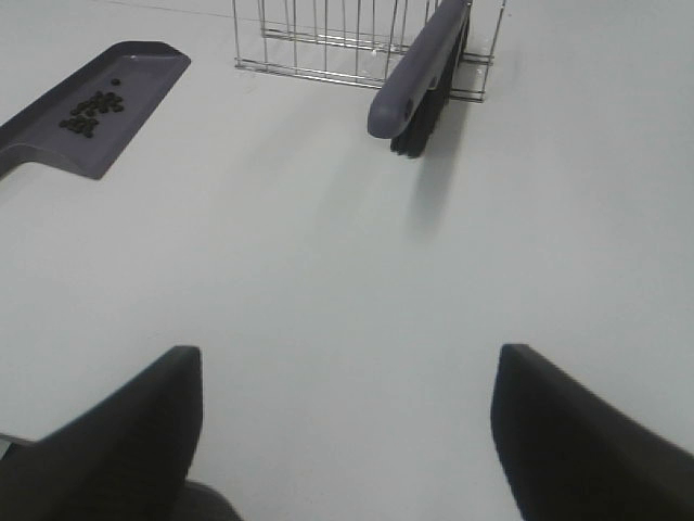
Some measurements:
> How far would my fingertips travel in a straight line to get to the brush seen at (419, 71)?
36 cm.
